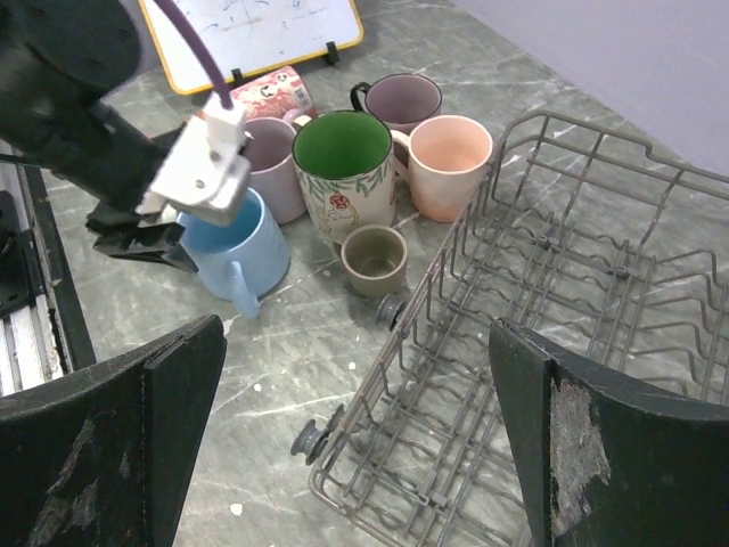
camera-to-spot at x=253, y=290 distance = 47 centimeters.
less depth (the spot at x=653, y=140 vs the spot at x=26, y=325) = The spot at x=26, y=325.
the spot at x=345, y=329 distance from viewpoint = 46 centimeters.
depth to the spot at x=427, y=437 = 40 centimeters.
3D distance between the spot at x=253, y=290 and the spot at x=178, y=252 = 15 centimeters.
